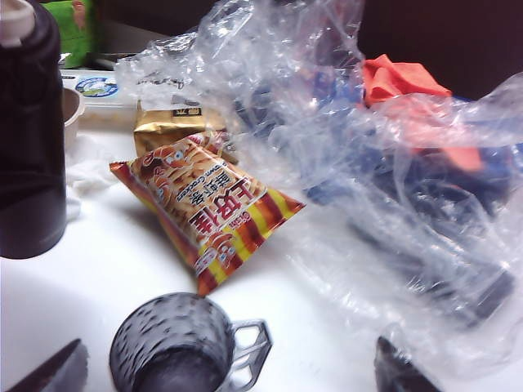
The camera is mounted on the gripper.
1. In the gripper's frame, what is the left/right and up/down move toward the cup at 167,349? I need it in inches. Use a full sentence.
To center the cup at 167,349 on the tool axis, the gripper moves 2.8 in to the left and 7.0 in down.
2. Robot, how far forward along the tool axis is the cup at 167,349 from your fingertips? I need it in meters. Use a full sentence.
The forward offset of the cup at 167,349 from the gripper's fingertips along the gripper's axis is 0.126 m.
